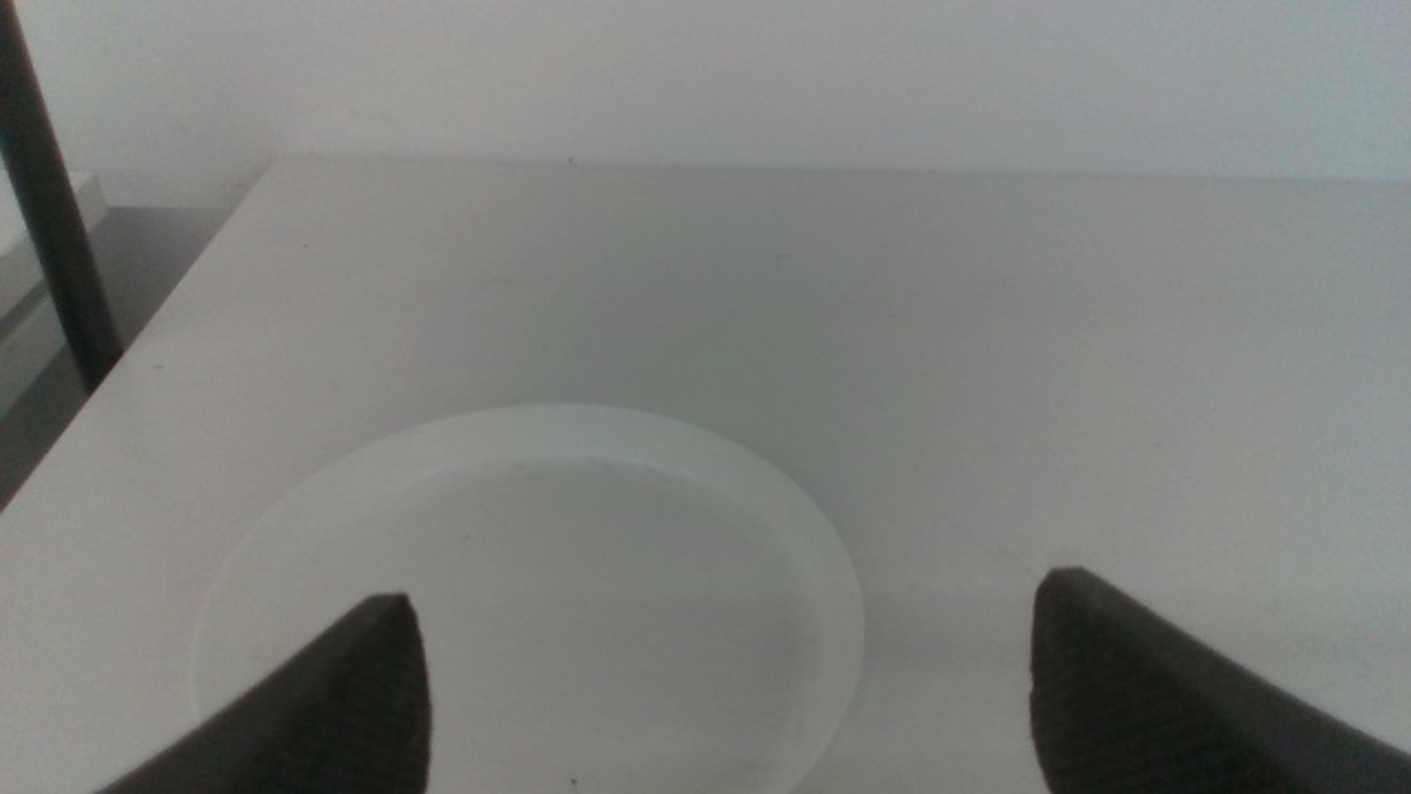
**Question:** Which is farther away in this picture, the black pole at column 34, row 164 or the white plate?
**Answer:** The black pole is deeper.

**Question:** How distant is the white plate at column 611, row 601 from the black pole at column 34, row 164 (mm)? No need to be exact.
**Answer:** I get 271 mm.

